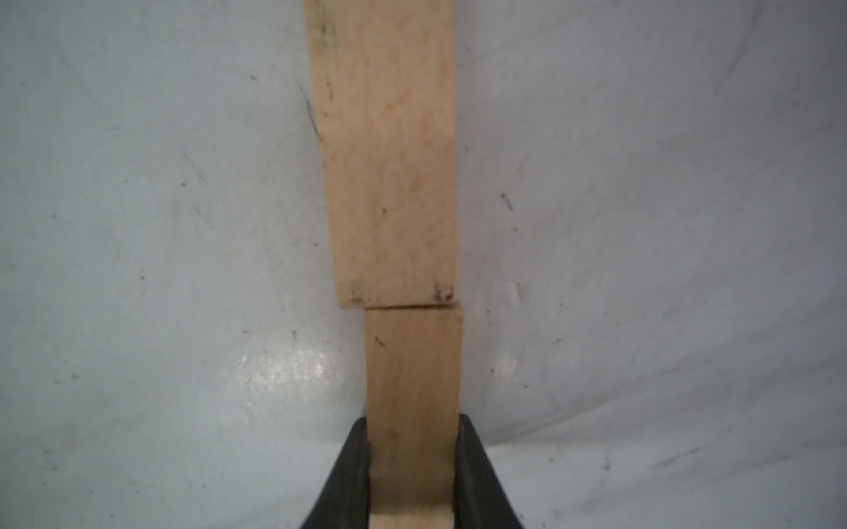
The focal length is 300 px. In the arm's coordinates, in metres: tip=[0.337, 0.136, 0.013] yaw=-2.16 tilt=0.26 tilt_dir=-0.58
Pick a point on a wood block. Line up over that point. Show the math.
Wood block: pixel (413, 346)
Going straight down, the gripper lands at: (413, 433)
Error right in the picture ≈ 0.000 m
Error up in the picture ≈ 0.036 m
Picture right, in the arm's axes = (cos(yaw), sin(yaw)) = (cos(-2.16), sin(-2.16)) = (-0.556, -0.831)
Picture up, in the arm's axes = (-sin(yaw), cos(yaw)) = (0.831, -0.556)
Move = error right * picture right + error up * picture up = 0.000 * (-0.556, -0.831) + 0.036 * (0.831, -0.556) = (0.030, -0.020) m
Goal = tip + move = (0.337, 0.136) + (0.030, -0.020) = (0.367, 0.116) m
Length of the move = sqrt(0.030^2 + (-0.020)^2) = 0.036 m
Lined up to begin with (within 0.02 m)? 0.036 >= 0.02, so no
